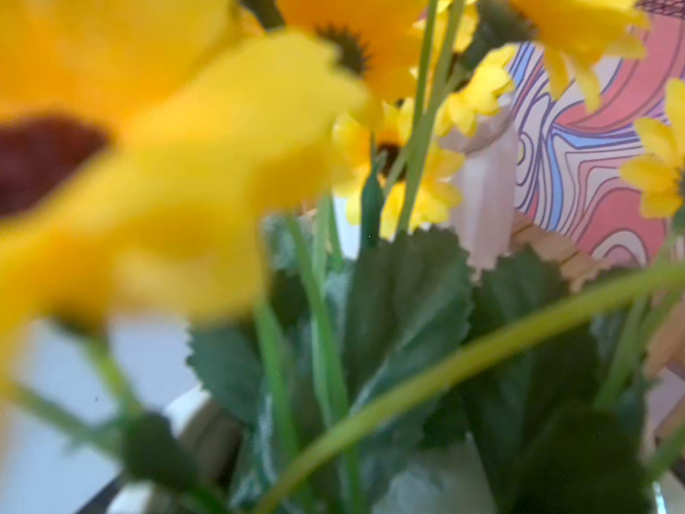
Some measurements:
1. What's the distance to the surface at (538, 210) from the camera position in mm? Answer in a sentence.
From the lens, the surface at (538, 210) is about 659 millimetres away.
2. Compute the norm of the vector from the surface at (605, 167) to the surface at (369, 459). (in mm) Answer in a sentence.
The segment joining the surface at (605, 167) and the surface at (369, 459) has a length of 579 millimetres.
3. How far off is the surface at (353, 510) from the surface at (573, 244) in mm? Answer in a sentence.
The distance separating the surface at (573, 244) and the surface at (353, 510) is roughly 629 millimetres.
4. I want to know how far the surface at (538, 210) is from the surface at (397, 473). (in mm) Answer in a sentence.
The distance from the surface at (538, 210) to the surface at (397, 473) is 650 millimetres.
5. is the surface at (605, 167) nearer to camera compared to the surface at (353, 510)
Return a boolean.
False
